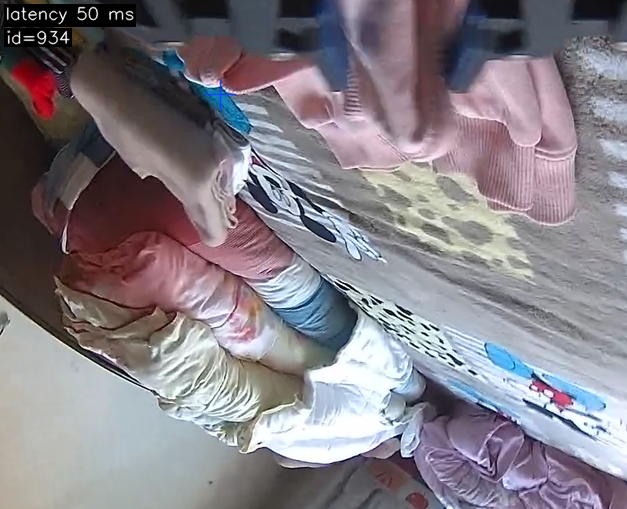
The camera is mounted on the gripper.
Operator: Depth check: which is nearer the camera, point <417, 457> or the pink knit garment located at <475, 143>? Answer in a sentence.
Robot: Of the pink knit garment located at <475, 143> and point <417, 457>, the one nearer the lens is the pink knit garment located at <475, 143>.
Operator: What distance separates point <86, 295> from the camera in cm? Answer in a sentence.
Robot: The camera depth at point <86, 295> is 93.4 cm.
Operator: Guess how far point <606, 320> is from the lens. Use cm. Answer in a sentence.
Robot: Point <606, 320> appears at a camera distance of 32.3 cm.
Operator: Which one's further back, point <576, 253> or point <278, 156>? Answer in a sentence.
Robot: In this photo, of point <576, 253> and point <278, 156>, the more distant one is point <278, 156>.
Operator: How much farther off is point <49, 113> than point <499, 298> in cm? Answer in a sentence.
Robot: Point <49, 113> is more remote from the camera than point <499, 298> by 21.7 cm.
